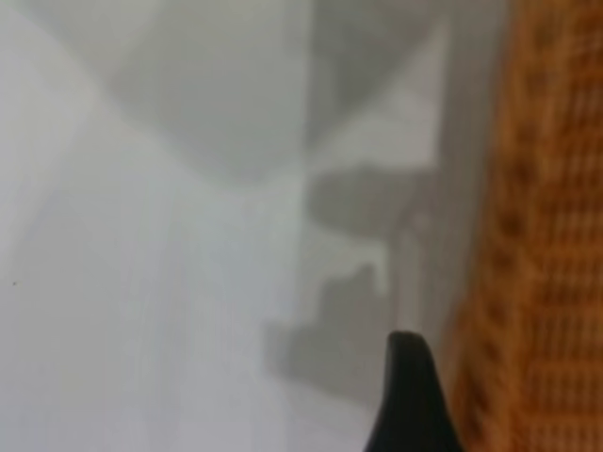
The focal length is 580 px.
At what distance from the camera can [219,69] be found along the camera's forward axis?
245mm

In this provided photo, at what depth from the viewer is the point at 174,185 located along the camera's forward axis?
9.91 inches

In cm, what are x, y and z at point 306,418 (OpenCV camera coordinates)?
(-0.1, 8.0, 25.0)

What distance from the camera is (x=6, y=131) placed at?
263 millimetres

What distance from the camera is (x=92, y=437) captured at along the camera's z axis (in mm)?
269

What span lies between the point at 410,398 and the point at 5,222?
0.233 m

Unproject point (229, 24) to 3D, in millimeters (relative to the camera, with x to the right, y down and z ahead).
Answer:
(-33, -88, 244)

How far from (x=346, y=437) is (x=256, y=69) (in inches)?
6.32

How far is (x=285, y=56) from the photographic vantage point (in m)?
0.241

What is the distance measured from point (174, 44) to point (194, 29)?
0.011m

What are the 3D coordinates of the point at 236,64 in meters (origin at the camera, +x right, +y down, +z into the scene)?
(-0.030, -0.071, 0.244)

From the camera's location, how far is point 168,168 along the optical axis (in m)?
0.252

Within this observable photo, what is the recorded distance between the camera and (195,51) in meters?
0.246

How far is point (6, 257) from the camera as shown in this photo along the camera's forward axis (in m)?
0.269

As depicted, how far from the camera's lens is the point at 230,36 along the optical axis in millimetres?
244

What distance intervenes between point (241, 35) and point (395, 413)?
7.56 inches

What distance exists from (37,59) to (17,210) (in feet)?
0.224
